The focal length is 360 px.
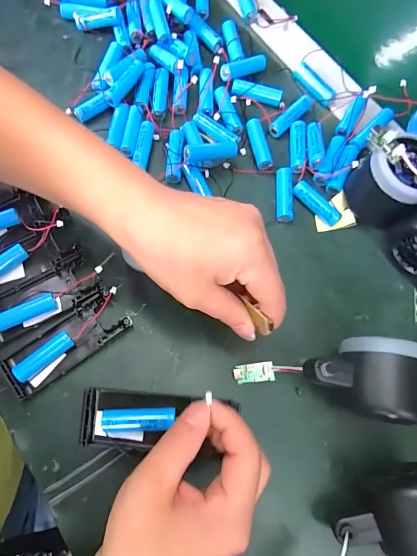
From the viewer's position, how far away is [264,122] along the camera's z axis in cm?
36.7

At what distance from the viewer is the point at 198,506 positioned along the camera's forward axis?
6.55 inches

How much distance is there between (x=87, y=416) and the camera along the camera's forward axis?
0.743 ft

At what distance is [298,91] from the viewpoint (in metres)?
0.380

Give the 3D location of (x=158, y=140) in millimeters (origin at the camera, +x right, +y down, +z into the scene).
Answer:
(-52, -132, 355)

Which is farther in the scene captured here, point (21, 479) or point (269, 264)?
point (21, 479)

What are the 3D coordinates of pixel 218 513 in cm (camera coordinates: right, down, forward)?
(0.4, 11.3, 16.2)

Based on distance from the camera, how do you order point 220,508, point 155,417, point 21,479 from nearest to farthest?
point 220,508 < point 155,417 < point 21,479

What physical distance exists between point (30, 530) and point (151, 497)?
290mm

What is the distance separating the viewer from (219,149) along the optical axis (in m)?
0.330

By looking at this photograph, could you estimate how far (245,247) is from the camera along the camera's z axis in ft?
0.628

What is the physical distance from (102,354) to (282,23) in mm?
390

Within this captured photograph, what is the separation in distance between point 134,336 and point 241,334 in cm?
10.1

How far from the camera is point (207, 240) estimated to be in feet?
0.632

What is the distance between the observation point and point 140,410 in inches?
8.86

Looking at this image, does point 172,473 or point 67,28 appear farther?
point 67,28

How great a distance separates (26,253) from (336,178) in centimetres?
28.1

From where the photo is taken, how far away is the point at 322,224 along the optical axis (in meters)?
0.346

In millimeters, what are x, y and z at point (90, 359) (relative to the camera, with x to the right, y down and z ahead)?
(-99, 69, 280)

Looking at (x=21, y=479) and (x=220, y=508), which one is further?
(x=21, y=479)

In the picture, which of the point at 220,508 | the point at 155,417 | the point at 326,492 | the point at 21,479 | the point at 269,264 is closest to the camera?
the point at 220,508

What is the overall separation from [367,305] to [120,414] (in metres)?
0.227

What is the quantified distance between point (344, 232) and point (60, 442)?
30.0cm
